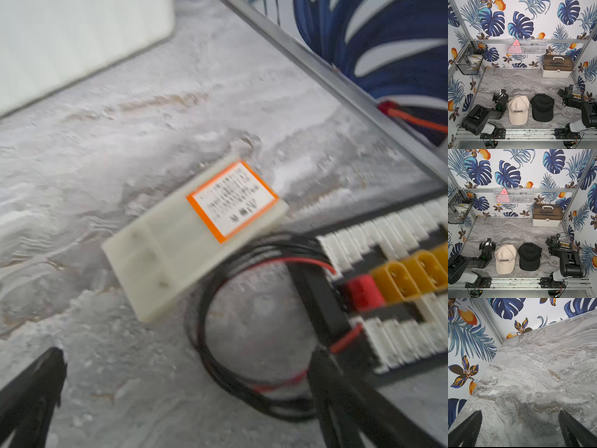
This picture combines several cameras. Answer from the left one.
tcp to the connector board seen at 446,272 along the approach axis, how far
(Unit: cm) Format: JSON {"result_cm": 3.3}
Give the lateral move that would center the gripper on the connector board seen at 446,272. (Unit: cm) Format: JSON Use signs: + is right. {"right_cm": 12.0}
